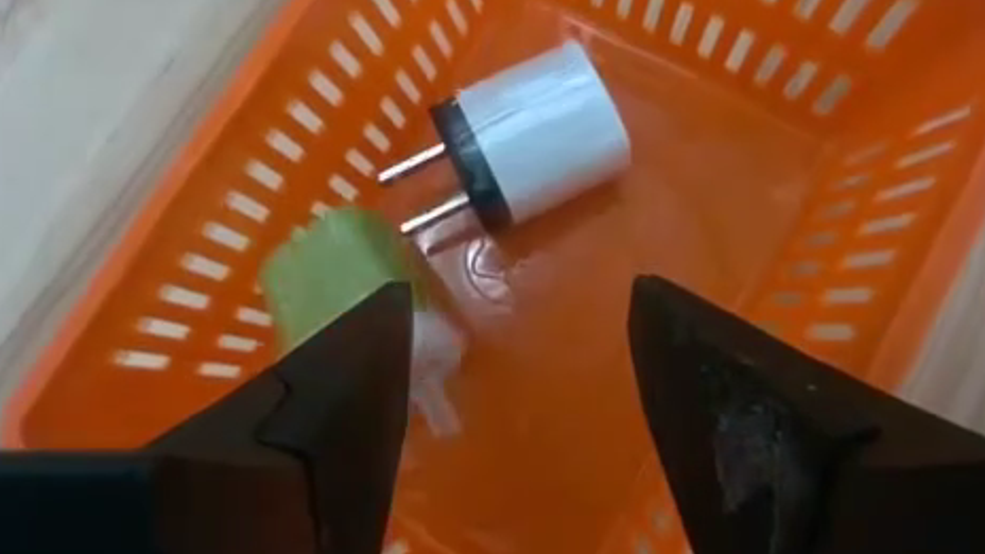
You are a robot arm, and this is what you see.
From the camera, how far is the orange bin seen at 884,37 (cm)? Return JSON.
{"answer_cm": 12.4}
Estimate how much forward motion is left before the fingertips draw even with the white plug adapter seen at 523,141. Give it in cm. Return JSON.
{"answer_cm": 3.4}
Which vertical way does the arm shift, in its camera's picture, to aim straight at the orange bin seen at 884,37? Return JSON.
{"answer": "up"}
